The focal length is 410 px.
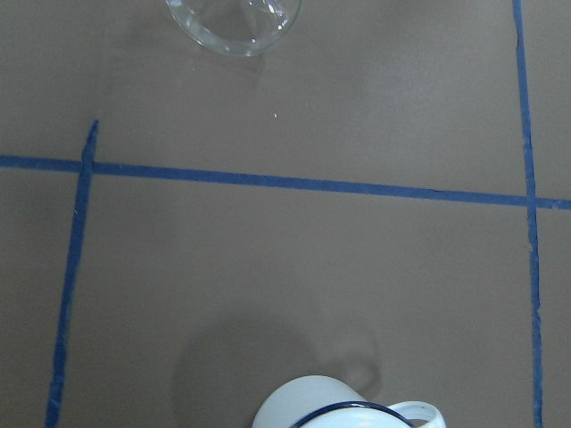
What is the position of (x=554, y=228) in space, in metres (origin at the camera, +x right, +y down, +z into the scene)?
(0.254, 0.012, 0.392)

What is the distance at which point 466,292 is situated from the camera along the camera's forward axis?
36.7 centimetres

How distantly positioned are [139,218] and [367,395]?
0.232 metres

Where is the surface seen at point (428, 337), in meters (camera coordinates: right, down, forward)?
(0.122, 0.104, 0.355)

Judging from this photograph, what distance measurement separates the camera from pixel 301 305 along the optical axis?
0.340m

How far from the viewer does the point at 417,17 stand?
39.9 centimetres

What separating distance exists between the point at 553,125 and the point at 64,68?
1.476ft

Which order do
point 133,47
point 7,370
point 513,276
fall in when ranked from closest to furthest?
point 7,370 < point 133,47 < point 513,276

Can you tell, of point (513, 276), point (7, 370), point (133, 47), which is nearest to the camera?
point (7, 370)

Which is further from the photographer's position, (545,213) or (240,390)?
(545,213)

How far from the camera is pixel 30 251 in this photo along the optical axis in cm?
31.1

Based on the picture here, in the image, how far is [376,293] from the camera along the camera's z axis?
1.155 feet

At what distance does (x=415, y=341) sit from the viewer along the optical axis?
353mm

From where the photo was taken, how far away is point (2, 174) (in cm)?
31.5

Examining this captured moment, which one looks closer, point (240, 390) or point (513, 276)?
point (240, 390)

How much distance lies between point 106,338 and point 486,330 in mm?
316

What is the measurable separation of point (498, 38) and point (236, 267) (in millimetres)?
342

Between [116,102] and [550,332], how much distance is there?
42.8 cm

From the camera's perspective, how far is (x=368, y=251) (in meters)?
0.357

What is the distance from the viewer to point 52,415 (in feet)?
0.978

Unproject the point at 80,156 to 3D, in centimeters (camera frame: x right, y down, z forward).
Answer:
(-16.1, -4.7, 32.6)

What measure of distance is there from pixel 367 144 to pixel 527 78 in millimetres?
187

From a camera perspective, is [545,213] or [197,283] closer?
[197,283]
